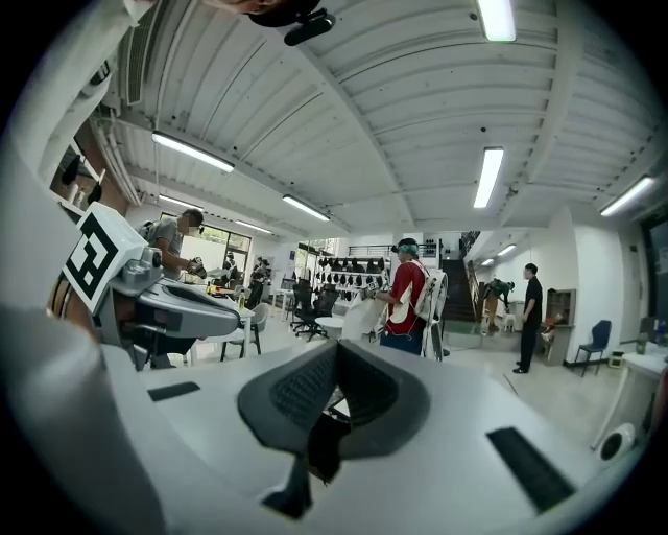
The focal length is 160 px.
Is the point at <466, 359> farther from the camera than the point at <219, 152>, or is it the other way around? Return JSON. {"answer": "point at <466, 359>"}
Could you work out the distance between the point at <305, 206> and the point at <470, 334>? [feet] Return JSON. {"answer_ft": 13.8}
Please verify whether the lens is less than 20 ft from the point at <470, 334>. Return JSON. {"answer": true}
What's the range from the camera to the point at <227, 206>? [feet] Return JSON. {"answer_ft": 11.0}
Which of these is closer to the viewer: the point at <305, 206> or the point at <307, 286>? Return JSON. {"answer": "point at <305, 206>"}
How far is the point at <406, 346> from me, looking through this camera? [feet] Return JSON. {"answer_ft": 3.9}
